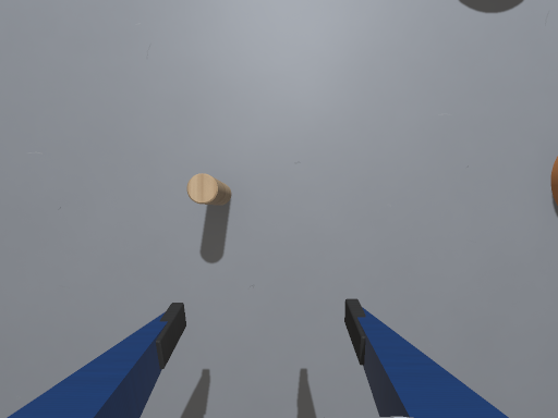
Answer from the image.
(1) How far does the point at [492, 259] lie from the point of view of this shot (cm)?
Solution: 24.9 cm
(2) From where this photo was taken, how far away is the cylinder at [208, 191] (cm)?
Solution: 17.5 cm
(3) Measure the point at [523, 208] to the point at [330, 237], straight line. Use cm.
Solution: 18.6 cm
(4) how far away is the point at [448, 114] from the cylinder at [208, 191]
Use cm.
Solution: 23.1 cm
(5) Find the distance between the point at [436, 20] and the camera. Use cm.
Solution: 24.7 cm
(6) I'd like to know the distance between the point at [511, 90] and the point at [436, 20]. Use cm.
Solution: 9.8 cm
